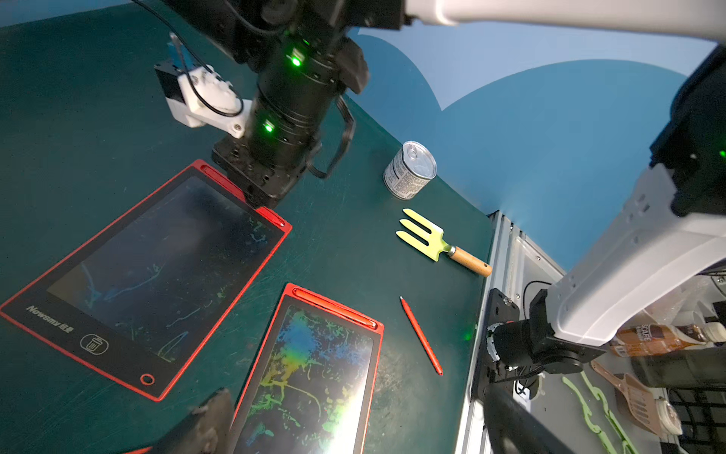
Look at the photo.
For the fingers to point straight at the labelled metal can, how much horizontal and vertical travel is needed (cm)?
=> Right: 8.5 centimetres, up: 0.4 centimetres.
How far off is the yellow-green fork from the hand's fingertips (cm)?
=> 37.9 centimetres.
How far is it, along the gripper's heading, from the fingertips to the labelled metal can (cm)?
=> 35.5 centimetres.
